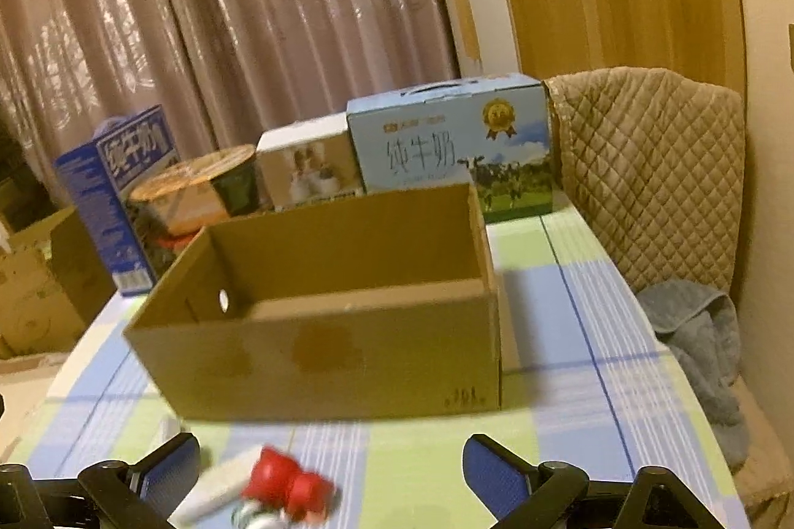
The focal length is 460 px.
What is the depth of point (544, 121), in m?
0.53
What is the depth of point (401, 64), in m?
1.33
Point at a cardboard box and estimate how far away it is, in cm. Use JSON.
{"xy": [259, 349], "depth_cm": 37.5}
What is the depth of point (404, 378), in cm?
36.9
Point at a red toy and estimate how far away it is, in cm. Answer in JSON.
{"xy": [280, 482], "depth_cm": 34.4}
